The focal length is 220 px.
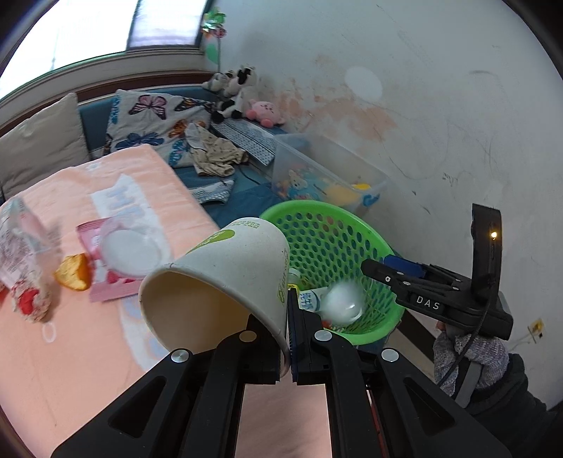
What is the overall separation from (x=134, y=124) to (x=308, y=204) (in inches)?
39.34

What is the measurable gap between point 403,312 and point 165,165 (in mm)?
514

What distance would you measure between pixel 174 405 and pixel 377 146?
981 millimetres

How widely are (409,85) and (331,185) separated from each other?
55.1 cm

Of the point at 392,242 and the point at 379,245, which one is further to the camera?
the point at 392,242

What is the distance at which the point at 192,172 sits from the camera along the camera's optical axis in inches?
36.08

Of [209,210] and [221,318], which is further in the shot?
[209,210]

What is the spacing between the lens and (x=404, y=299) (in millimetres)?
153

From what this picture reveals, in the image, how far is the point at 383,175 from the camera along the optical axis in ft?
2.698

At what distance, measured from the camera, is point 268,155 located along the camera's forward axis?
939 millimetres

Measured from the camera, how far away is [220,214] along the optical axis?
2.506 feet

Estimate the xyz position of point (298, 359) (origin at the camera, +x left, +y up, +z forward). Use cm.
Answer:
(-0.6, -4.3, 7.0)

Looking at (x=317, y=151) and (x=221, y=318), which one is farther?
(x=317, y=151)

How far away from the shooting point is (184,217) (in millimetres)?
298

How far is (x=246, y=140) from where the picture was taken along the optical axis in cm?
101.9

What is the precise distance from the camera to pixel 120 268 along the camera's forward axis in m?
0.184

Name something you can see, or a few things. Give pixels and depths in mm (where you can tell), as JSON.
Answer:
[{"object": "table", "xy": [116, 356], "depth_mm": 144}, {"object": "paper cup", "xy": [225, 278], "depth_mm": 75}, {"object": "red-and-white snack bag", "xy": [25, 261]}, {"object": "clear round lid", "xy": [130, 250]}, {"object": "pink packet", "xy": [106, 285], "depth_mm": 169}]

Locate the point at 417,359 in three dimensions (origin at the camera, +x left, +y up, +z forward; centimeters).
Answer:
(-77.0, -67.6, 90.7)
